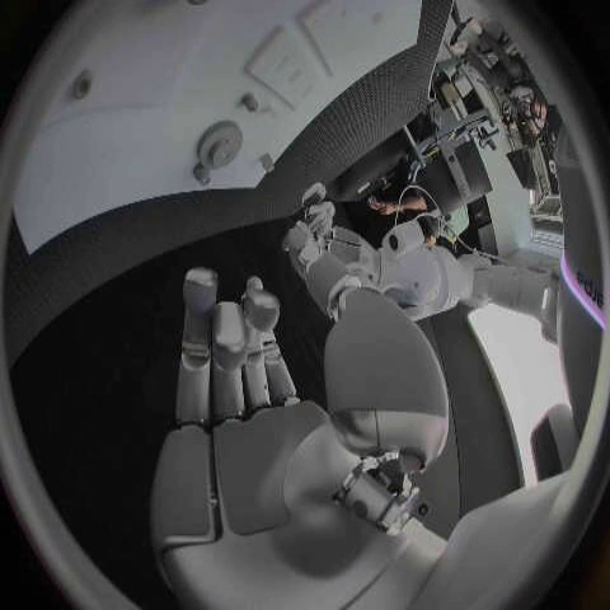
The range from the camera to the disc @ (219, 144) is 0.154 meters.
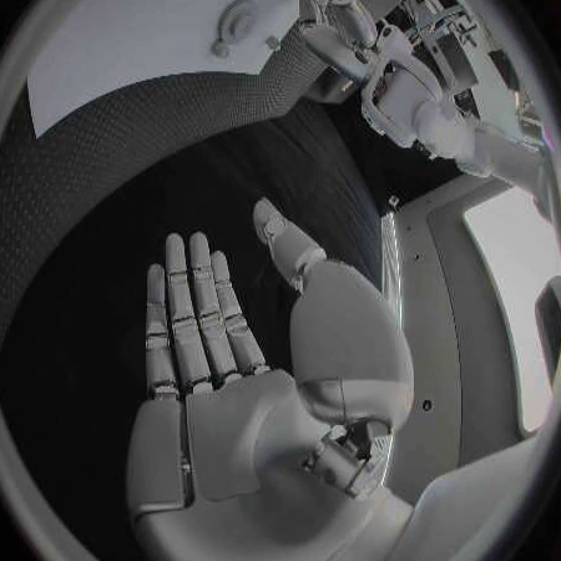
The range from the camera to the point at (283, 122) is 1.243 meters.
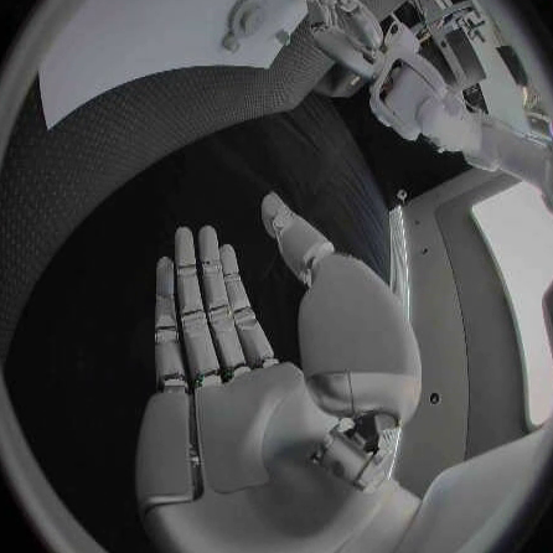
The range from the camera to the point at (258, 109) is 0.403 meters.
